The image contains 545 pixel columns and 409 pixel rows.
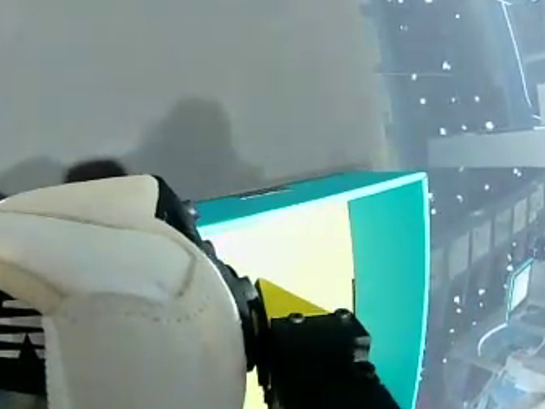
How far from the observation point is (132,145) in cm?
35.5

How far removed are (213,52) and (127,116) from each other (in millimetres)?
128

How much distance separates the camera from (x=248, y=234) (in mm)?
414

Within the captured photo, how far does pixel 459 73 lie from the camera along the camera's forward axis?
56.2 cm

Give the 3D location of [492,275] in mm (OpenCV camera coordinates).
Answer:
(516, 180, 676)

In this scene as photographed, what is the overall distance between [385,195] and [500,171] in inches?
17.08

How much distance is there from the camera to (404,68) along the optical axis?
500 millimetres

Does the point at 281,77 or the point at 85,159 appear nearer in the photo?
the point at 85,159

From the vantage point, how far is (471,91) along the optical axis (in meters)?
0.58

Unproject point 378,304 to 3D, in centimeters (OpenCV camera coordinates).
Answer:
(14.7, 13.8, 44.4)

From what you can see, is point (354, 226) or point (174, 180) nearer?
point (174, 180)

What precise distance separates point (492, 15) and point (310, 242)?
666mm

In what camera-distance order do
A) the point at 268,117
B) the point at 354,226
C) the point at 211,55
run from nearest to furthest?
the point at 211,55 < the point at 268,117 < the point at 354,226

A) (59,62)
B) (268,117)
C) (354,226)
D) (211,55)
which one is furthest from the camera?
(354,226)

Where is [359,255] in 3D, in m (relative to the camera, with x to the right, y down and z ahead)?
(0.120, 0.072, 0.464)

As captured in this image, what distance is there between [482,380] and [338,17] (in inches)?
39.31

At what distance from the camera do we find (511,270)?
2.304ft

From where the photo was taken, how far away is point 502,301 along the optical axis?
2.351 feet

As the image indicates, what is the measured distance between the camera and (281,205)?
0.29 meters

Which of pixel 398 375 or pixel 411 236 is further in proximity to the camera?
pixel 398 375

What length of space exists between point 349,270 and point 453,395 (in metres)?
0.59

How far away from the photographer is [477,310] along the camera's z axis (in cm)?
67.0

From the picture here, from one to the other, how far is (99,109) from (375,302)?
42.6 centimetres
